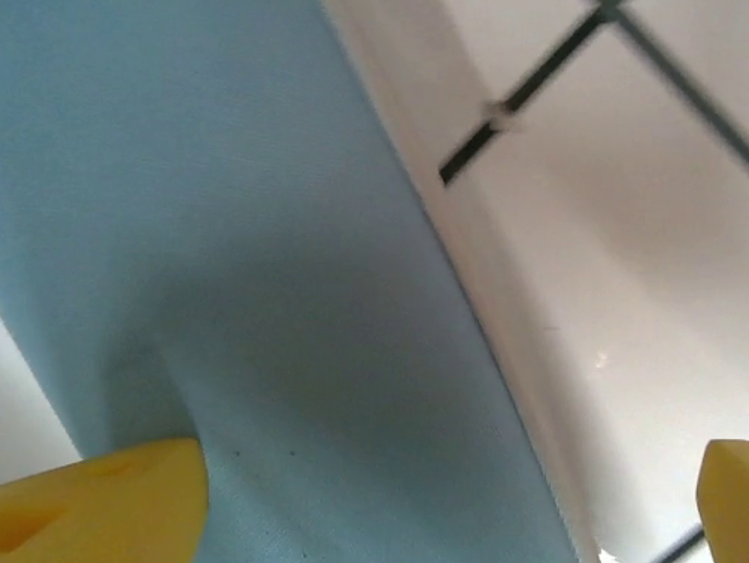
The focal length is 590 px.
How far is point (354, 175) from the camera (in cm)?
9.4
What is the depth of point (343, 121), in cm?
9.3
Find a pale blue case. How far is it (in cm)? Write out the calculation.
Pixel: (226, 265)
Edges: (47, 395), (421, 206)
Size in the image = √((421 − 47)² + (395 − 206)²) = 419 px
True size ≈ 6.7 cm
Distance = focal length × true size / size in the image = 590 × 6.7 / 419 = 9.4 cm
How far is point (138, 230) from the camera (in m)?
0.091
